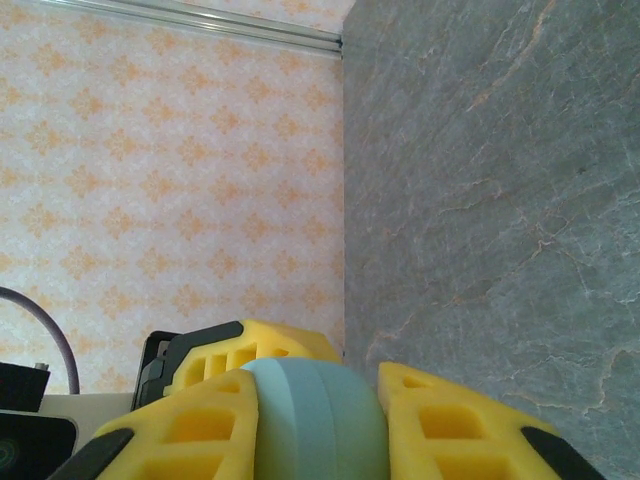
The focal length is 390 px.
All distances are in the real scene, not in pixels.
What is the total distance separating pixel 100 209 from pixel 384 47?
0.56 m

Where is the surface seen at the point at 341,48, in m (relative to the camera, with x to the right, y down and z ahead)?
(0.038, -0.405, 0.838)

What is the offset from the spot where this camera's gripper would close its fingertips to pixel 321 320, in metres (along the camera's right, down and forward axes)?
(-0.006, 0.138, 0.717)

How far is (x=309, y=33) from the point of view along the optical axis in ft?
2.68

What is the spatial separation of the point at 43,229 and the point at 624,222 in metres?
0.80

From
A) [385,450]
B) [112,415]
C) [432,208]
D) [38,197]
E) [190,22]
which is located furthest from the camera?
[190,22]

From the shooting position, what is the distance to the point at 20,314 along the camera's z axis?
647 mm

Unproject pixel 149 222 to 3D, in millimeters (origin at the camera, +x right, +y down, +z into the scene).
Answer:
(-323, -26, 721)

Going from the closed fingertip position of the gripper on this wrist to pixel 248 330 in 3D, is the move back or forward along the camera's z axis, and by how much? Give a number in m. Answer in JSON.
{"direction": "forward", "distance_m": 0.037}

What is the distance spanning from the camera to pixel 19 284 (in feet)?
2.13

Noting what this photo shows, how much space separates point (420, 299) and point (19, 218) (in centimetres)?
66.8

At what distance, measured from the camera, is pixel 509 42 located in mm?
355

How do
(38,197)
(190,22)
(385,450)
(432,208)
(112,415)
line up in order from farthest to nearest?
1. (190,22)
2. (38,197)
3. (432,208)
4. (112,415)
5. (385,450)

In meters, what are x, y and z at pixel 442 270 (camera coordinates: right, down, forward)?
(0.135, 0.039, 0.446)

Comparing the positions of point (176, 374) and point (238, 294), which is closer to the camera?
point (176, 374)

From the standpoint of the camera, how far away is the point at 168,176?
0.74 m

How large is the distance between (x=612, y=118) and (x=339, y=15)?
640 mm

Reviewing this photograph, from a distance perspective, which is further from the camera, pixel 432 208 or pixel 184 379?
pixel 432 208

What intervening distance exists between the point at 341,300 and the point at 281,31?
0.57 m

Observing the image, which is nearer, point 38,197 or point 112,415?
point 112,415

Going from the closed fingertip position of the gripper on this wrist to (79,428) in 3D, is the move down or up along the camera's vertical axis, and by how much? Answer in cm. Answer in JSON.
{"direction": "down", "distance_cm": 4.3}

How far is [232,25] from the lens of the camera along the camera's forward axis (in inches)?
30.45

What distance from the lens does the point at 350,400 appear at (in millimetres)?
78

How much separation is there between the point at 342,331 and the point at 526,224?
0.55m

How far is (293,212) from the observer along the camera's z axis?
80.9 cm

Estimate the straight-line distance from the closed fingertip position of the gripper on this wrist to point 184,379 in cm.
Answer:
6.8

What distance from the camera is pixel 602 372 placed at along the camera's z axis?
10.57 inches
